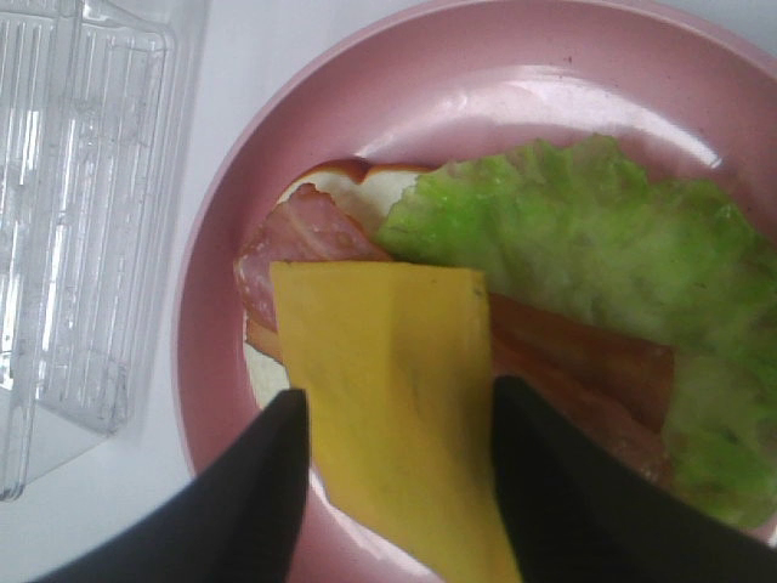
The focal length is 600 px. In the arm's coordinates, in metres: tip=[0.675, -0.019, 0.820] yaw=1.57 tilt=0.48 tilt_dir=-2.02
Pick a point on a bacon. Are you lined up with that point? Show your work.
Bacon: at (306, 230)
Going straight down, the gripper lands at: (404, 413)
Offset right in the image ≈ -0.047 m
Offset up in the image ≈ 0.033 m
Image right, in the arm's axes = (cos(yaw), sin(yaw)) = (cos(1.57), sin(1.57)) = (0.001, 1.000)
Image up, in the arm's axes = (-sin(yaw), cos(yaw)) = (-1.000, 0.001)
Move = offset right × image right + offset up × image up = -0.047 × (0.001, 1.000) + 0.033 × (-1.000, 0.001) = (-0.033, -0.047) m
Target = tip + move = (0.675, -0.019) + (-0.033, -0.047) = (0.642, -0.066) m
Distance to move = √((-0.033)² + (-0.047)²) = 0.057 m
Lined up (within 0.02 m)? 0.057 ≥ 0.02, so no
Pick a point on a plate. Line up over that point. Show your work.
Plate: at (443, 81)
Going straight down, the gripper lands at: (404, 413)
Offset right in the image ≈ -0.015 m, ignoring height (the point only appears right of the landing spot because of the viewpoint)
Offset up in the image ≈ 0.077 m
Image right, in the arm's axes = (cos(yaw), sin(yaw)) = (cos(1.57), sin(1.57)) = (0.001, 1.000)
Image up, in the arm's axes = (-sin(yaw), cos(yaw)) = (-1.000, 0.001)
Move = offset right × image right + offset up × image up = -0.015 × (0.001, 1.000) + 0.077 × (-1.000, 0.001) = (-0.077, -0.015) m
Target = tip + move = (0.675, -0.019) + (-0.077, -0.015) = (0.598, -0.034) m
Distance to move = √((-0.077)² + (-0.015)²) = 0.078 m
Already lined up (within 0.02 m)? 0.078 ≥ 0.02, so no
